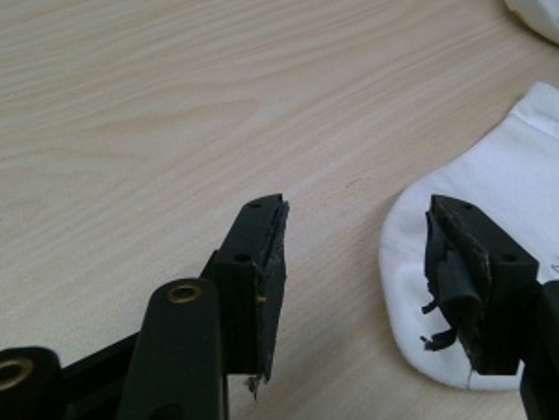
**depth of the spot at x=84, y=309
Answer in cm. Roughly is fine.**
Roughly 13 centimetres from the viewpoint.

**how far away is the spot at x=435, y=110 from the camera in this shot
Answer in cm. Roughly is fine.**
About 19 centimetres.

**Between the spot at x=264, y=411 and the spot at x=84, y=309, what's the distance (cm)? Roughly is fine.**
roughly 6 centimetres

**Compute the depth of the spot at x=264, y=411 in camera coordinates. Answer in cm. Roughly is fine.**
That's 12 centimetres.

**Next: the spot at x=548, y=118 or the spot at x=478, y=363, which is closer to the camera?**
The spot at x=478, y=363, it seems.

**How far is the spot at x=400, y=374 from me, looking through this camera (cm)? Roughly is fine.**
The spot at x=400, y=374 sits about 12 centimetres away.

